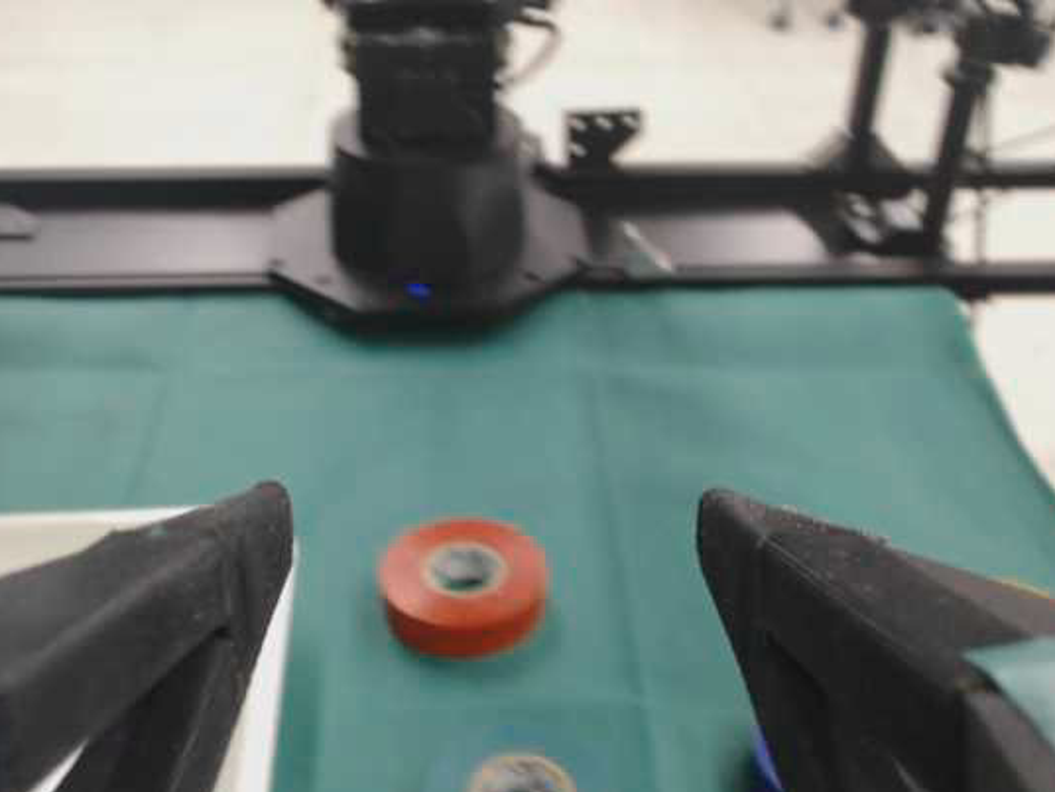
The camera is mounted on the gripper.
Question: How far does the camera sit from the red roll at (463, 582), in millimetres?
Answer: It's 586 millimetres away.

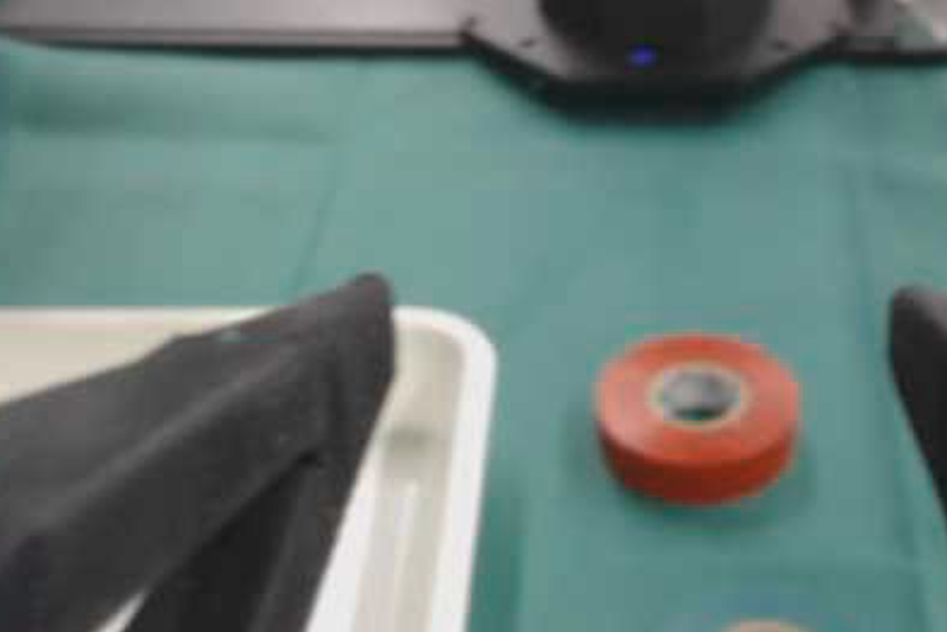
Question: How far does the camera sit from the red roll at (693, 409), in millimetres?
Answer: It's 584 millimetres away.

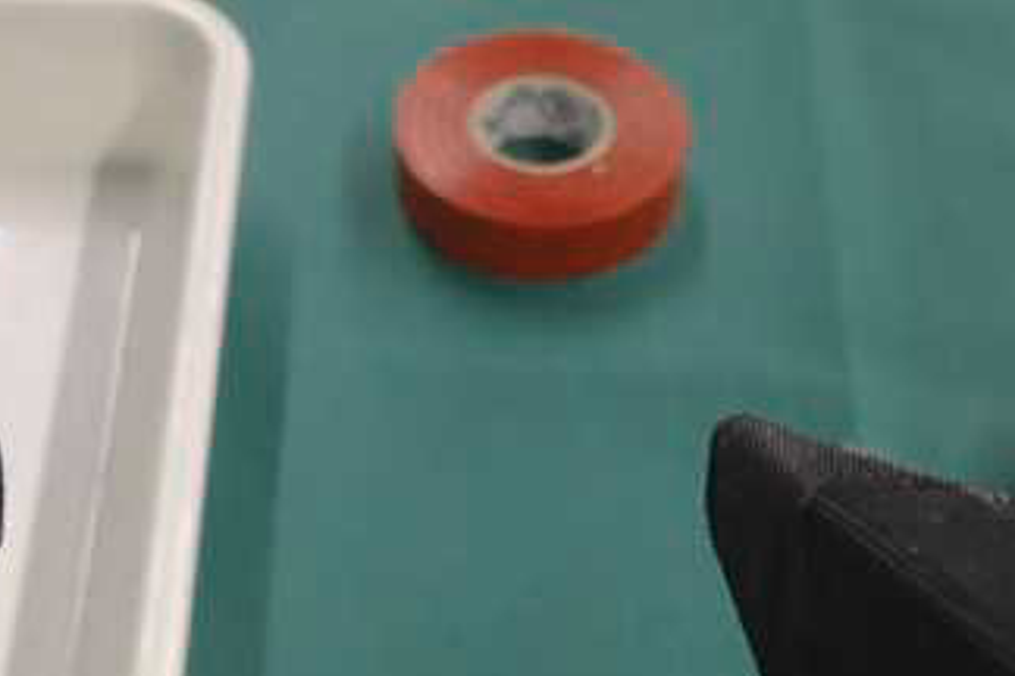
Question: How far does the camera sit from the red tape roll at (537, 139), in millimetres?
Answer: It's 531 millimetres away.

